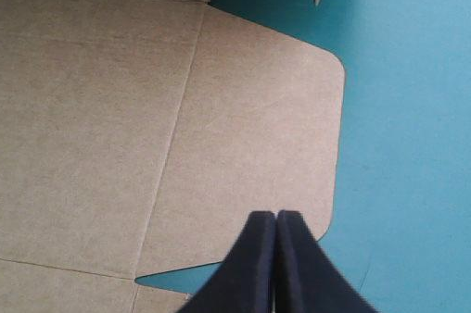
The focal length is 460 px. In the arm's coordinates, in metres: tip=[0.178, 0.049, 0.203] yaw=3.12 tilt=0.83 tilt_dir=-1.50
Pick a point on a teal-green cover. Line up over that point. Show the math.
Teal-green cover: pixel (457, 127)
Spot straight below the gripper: (293, 295)
Error right in the picture ≈ 0.094 m
Error up in the picture ≈ 0.093 m
Picture right, in the arm's axes = (cos(yaw), sin(yaw)) = (cos(3.12), sin(3.12)) = (-1.000, 0.022)
Picture up, in the arm's axes = (-sin(yaw), cos(yaw)) = (-0.022, -1.000)
Move = error right × picture right + error up × picture up = 0.094 × (-1.000, 0.022) + 0.093 × (-0.022, -1.000) = (-0.096, -0.091) m
New position = tip + move = (0.178, 0.049) + (-0.096, -0.091) = (0.082, -0.042) m
Distance to move = √((-0.096)² + (-0.091)²) = 0.132 m
Lined up to begin with (within 0.02 m)? 0.132 ≥ 0.02, so no
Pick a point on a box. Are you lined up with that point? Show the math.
Box: pixel (75, 135)
Spot straight below the gripper: (293, 295)
Error right in the picture ≈ -0.129 m
Error up in the picture ≈ 0.087 m
Picture right, in the arm's axes = (cos(yaw), sin(yaw)) = (cos(3.12), sin(3.12)) = (-1.000, 0.022)
Picture up, in the arm's axes = (-sin(yaw), cos(yaw)) = (-0.022, -1.000)
Move = error right × picture right + error up × picture up = -0.129 × (-1.000, 0.022) + 0.087 × (-0.022, -1.000) = (0.127, -0.090) m
New position = tip + move = (0.178, 0.049) + (0.127, -0.090) = (0.305, -0.041) m
Distance to move = √(0.127² + (-0.090)²) = 0.156 m
Lined up (within 0.02 m)? 0.156 ≥ 0.02, so no
